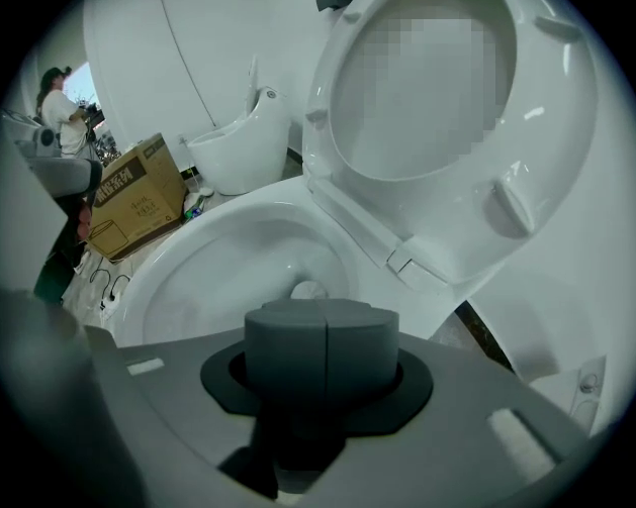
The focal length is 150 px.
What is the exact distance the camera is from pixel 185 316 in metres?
0.242

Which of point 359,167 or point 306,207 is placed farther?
point 306,207

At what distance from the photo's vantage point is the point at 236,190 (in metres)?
0.909

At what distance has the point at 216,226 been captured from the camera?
25.7 centimetres

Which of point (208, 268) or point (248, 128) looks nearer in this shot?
point (208, 268)

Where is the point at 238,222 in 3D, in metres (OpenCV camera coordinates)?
(-0.158, -0.061, 0.278)

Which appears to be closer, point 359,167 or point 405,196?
point 405,196

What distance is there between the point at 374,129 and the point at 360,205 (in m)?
0.127

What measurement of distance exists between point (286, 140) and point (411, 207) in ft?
3.143

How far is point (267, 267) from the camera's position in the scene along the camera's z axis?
14.57 inches

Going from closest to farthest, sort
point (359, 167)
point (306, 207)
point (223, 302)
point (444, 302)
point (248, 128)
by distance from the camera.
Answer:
1. point (444, 302)
2. point (359, 167)
3. point (306, 207)
4. point (223, 302)
5. point (248, 128)

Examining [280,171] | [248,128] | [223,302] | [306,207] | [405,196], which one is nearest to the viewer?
[405,196]

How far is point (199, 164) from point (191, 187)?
1.701ft

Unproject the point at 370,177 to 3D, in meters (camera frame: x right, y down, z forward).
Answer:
(0.059, -0.086, 0.155)

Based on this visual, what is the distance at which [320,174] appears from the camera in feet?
0.812

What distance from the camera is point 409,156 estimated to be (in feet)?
0.550

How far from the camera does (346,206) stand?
0.210 meters

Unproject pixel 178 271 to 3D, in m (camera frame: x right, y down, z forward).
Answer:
(-0.263, 0.034, 0.229)

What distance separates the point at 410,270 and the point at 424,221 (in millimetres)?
56

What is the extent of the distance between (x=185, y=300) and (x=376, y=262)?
358mm

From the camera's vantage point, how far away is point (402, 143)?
167 millimetres

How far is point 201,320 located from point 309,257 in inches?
11.26

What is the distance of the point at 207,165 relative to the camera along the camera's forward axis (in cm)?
70.1
